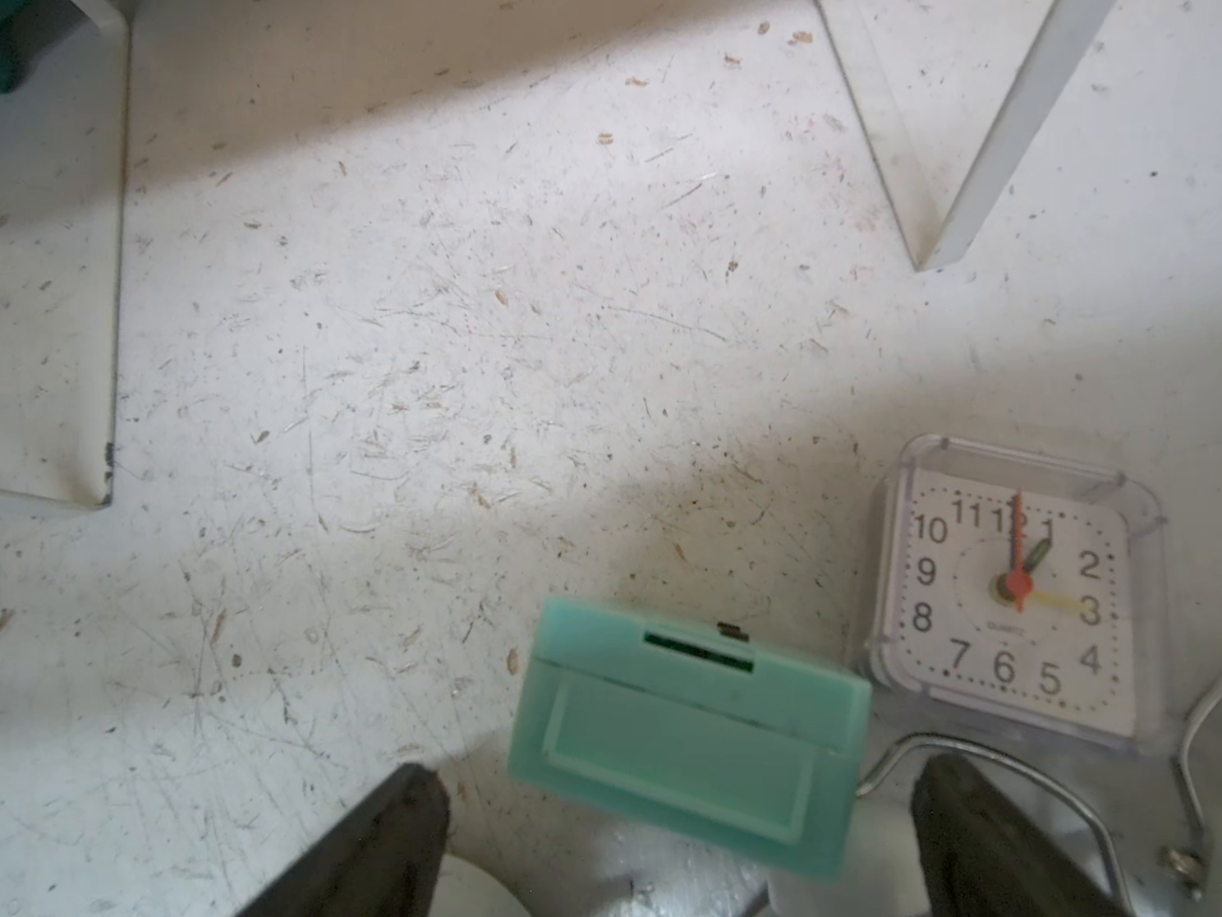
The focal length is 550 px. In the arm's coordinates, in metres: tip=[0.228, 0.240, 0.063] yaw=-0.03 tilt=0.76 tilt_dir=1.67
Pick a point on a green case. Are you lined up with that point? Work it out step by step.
Green case: pixel (703, 734)
Spot straight below the gripper: (700, 747)
Error right in the picture ≈ 0.006 m
Error up in the picture ≈ 0.009 m
Picture right, in the arm's axes = (cos(yaw), sin(yaw)) = (cos(-0.03), sin(-0.03)) = (1.000, -0.030)
Picture up, in the arm's axes = (-sin(yaw), cos(yaw)) = (0.030, 1.000)
Move = error right × picture right + error up × picture up = 0.006 × (1.000, -0.030) + 0.009 × (0.030, 1.000) = (0.006, 0.009) m
Target = tip + move = (0.228, 0.240) + (0.006, 0.009) = (0.234, 0.249) m
Length of the move = √(0.006² + 0.009²) = 0.011 m
Lined up (within 0.02 m)? 0.011 < 0.02, so yes
